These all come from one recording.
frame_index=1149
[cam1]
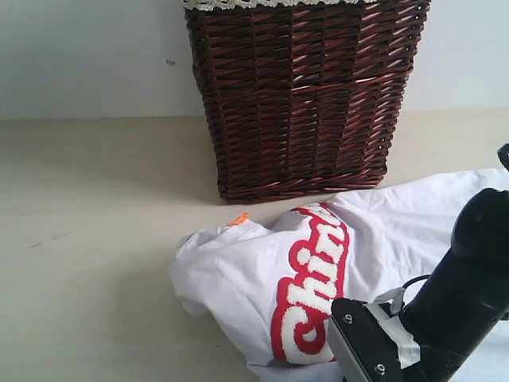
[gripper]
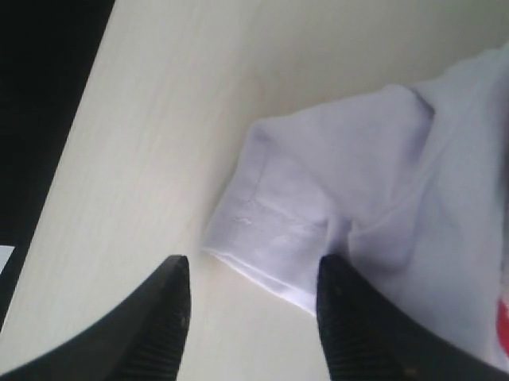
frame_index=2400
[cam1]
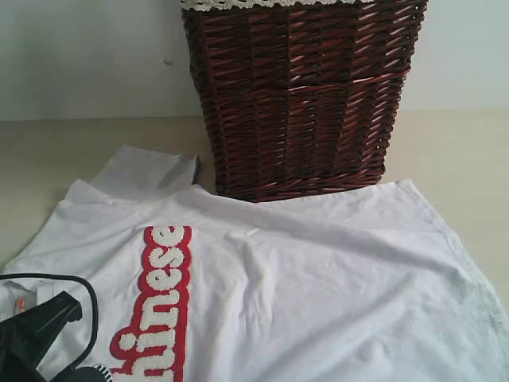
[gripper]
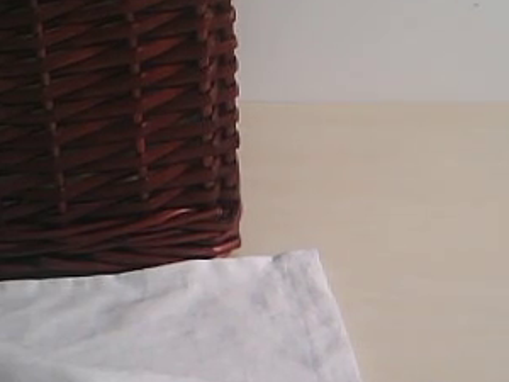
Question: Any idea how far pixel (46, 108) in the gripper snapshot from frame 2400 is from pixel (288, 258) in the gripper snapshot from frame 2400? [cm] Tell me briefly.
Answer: My estimate is 16.3 cm.

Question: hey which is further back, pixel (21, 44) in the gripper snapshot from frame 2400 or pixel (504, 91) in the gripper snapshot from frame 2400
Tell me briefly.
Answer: Pixel (504, 91) in the gripper snapshot from frame 2400 is the more distant one.

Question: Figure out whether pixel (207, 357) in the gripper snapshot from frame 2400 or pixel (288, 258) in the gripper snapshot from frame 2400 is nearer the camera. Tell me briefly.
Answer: Pixel (207, 357) in the gripper snapshot from frame 2400 sits closer.

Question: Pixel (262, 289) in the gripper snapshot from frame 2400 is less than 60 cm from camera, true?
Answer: Yep.

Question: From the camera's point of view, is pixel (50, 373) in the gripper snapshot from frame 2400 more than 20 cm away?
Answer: Yep.

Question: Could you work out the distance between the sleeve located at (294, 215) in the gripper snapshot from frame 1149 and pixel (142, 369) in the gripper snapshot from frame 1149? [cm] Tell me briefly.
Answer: ~7.3 cm

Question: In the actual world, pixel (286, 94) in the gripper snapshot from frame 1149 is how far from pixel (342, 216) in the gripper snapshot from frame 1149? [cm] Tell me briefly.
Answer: I get 4.8 cm.

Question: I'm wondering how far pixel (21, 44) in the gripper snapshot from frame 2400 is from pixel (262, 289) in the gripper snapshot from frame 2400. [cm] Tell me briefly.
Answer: I'd say 18.1 cm.

